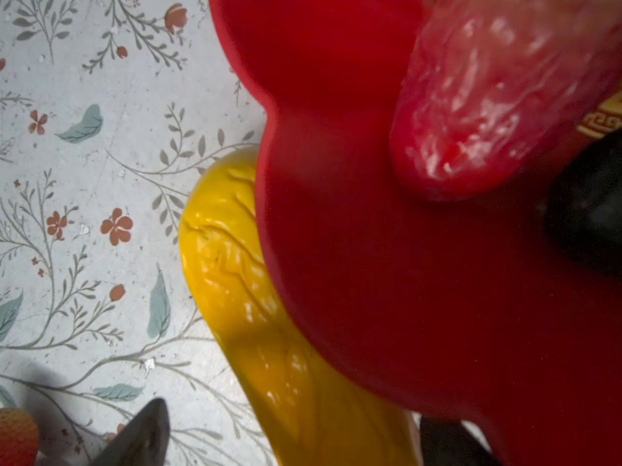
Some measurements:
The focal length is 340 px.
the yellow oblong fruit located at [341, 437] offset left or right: Right: 13 mm
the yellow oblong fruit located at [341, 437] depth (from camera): 94 mm
